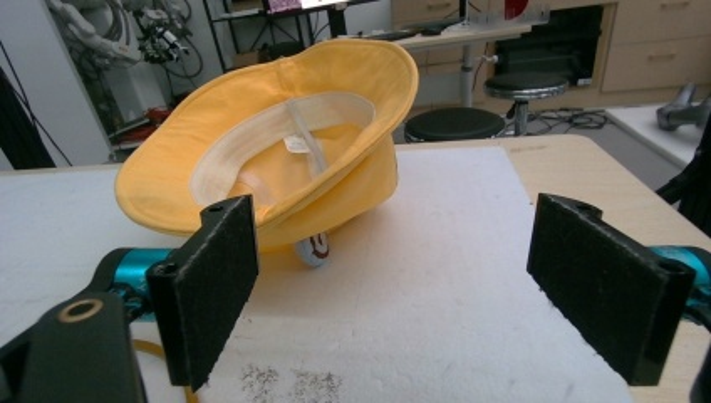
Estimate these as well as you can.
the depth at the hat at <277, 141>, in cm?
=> Somewhere near 33.1 cm.
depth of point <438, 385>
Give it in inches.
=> It's roughly 6.5 in from the lens.
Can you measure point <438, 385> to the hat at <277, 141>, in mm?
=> Roughly 241 mm.
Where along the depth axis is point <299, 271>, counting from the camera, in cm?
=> 25.0 cm or so.
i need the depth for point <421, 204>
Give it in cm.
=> Somewhere near 30.7 cm.
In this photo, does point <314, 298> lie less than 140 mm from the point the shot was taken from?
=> nope
